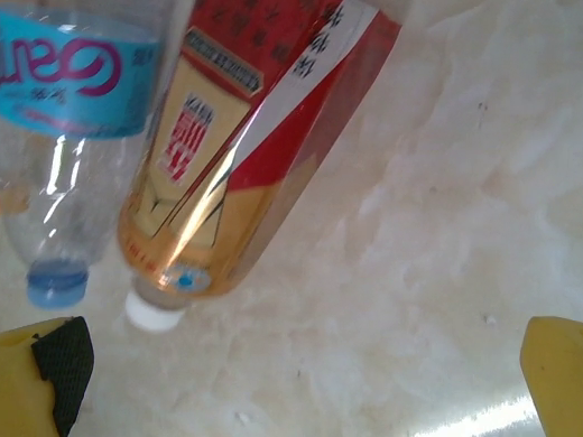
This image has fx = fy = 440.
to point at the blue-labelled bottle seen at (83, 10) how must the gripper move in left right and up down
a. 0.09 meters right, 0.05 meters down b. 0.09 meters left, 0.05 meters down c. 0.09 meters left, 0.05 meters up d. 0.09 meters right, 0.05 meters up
c. 0.09 meters left, 0.05 meters up
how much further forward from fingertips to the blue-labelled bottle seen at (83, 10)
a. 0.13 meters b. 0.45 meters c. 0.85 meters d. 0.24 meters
a. 0.13 meters
